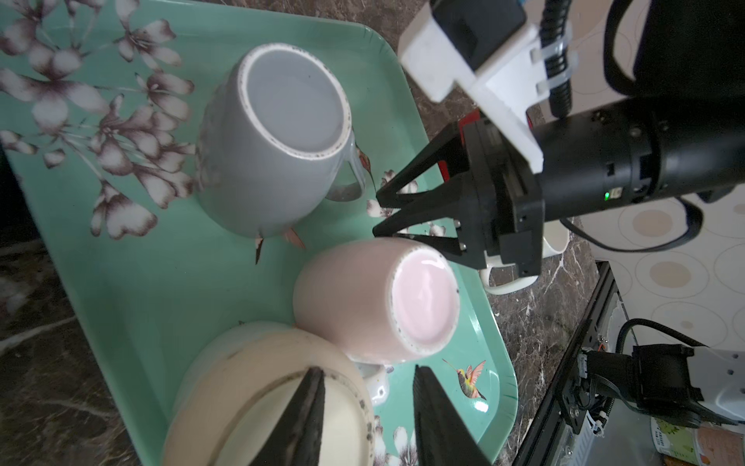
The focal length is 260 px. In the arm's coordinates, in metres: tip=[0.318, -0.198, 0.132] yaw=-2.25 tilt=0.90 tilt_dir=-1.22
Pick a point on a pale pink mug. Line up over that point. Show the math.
Pale pink mug: at (376, 298)
Where the gripper would land: (348, 371)
Offset right in the picture ≈ 0.019 m
Offset up in the picture ≈ 0.028 m
Picture right, in the arm's axes = (cos(yaw), sin(yaw)) = (cos(-2.25), sin(-2.25)) = (-0.628, -0.778)
Picture up, in the arm's axes = (-sin(yaw), cos(yaw)) = (0.778, -0.628)
Move = offset right × picture right + offset up × picture up = 0.019 × (-0.628, -0.778) + 0.028 × (0.778, -0.628) = (0.010, -0.032) m
Target = tip + move = (0.318, -0.198) + (0.010, -0.032) = (0.328, -0.230) m
Length of the move = √(0.010² + (-0.032)²) = 0.034 m
Lined up already (within 0.02 m)? 0.034 ≥ 0.02, so no
